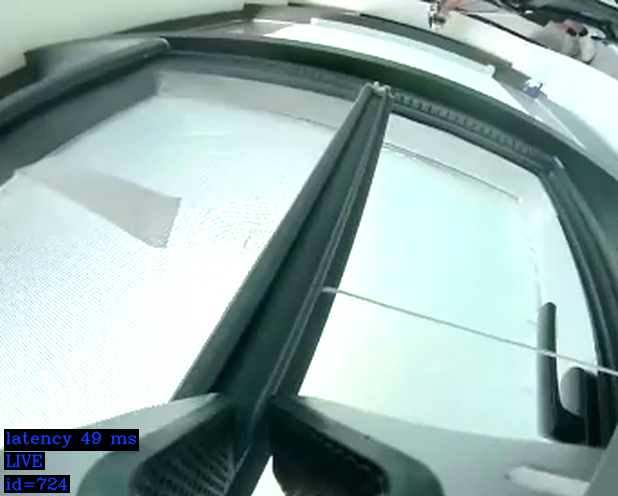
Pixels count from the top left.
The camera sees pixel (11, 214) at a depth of 20.6 cm.
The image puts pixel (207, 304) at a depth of 19.7 cm.
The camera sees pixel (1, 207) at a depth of 20.8 cm.
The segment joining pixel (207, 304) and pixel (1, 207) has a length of 32.0 cm.
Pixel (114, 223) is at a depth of 22.9 cm.
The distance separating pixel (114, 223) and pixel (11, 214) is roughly 15.8 cm.
